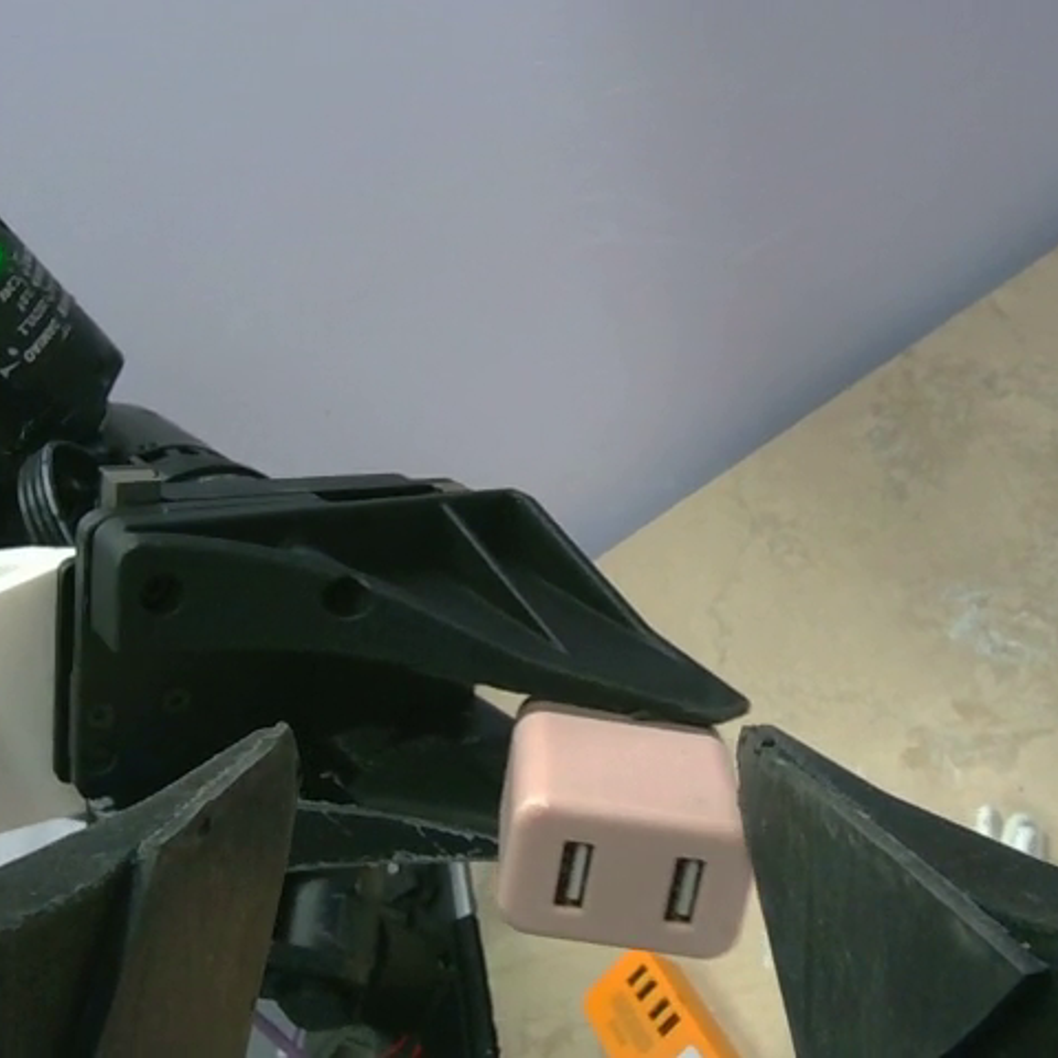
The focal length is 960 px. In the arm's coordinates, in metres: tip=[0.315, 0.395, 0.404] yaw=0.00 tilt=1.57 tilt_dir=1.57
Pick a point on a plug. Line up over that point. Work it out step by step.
Plug: at (627, 871)
Where the gripper would land: below the image
Gap right in the image: about 0.003 m
Gap up in the image: about -0.017 m (as if seen from straight overhead; perspective puts the point's pixel above the landing spot)
Image right, in the arm's axes = (cos(yaw), sin(yaw)) = (cos(0.00), sin(0.00)) = (1.000, 0.000)
Image up, in the arm's axes = (-sin(yaw), cos(yaw)) = (0.000, 1.000)
Move = gap right * image right + gap up * image up = 0.003 * (1.000, 0.000) + (-0.017) * (0.000, 1.000) = (0.003, -0.017) m
Goal = tip + move = (0.315, 0.395) + (0.003, -0.017) = (0.318, 0.378) m
Distance to move = sqrt(0.003^2 + (-0.017)^2) = 0.017 m
Lined up already (within 0.02 m)? 0.017 < 0.02, so yes
